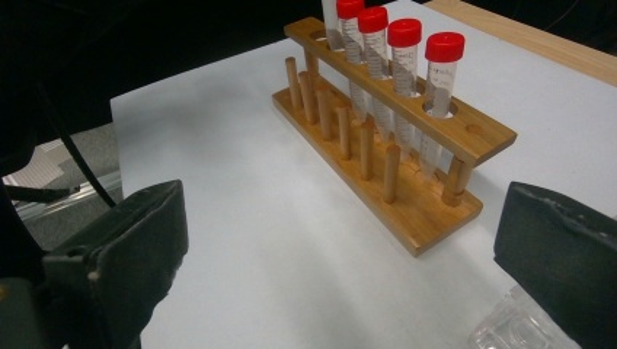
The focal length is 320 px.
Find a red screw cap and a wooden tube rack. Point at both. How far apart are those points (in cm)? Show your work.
Red screw cap: at (373, 15), depth ≈ 21.4 cm
Wooden tube rack: at (422, 207), depth ≈ 24.5 cm
Offset across the image ≈ 14.1 cm
Depth offset = 24.5 − 21.4 = 3.1 cm
Straight-line distance = √(offset across the image² + depth offset²) = √(14.1² + 3.1²) = 14.4 cm
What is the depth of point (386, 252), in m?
0.240
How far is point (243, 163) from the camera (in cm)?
32.2
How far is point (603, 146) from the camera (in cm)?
28.2
